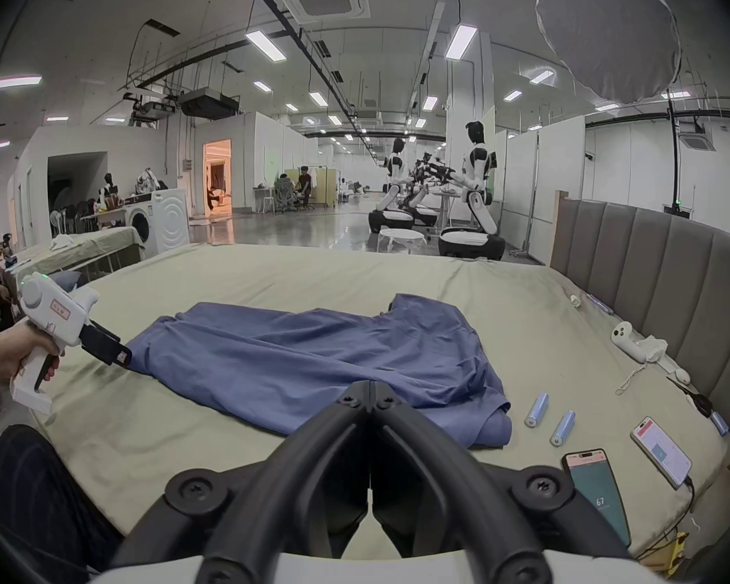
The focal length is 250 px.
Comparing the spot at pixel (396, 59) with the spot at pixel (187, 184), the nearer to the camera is the spot at pixel (396, 59).
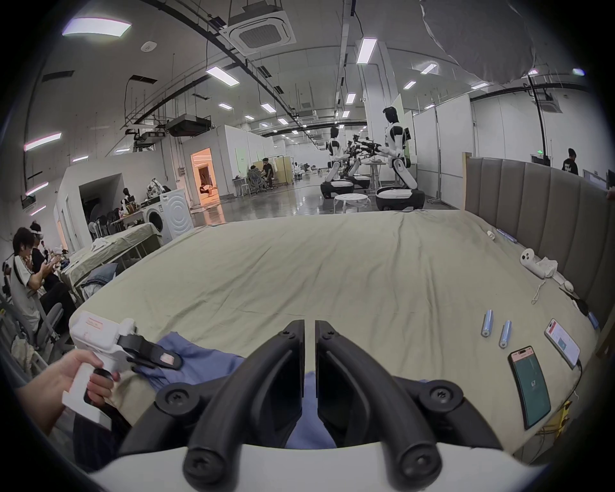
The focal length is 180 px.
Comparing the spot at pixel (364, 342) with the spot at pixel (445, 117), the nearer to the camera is the spot at pixel (364, 342).
